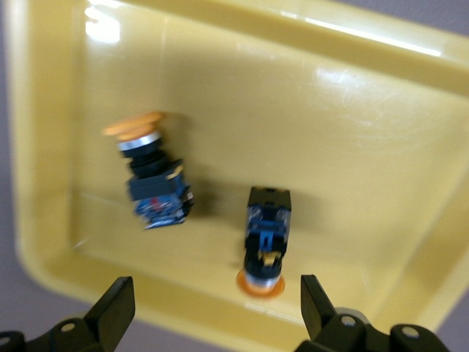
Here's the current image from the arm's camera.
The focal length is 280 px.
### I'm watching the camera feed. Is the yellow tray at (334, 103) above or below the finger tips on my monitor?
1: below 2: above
2

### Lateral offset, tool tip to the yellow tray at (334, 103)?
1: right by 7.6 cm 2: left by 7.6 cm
1

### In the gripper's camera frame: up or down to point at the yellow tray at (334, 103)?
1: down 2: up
2

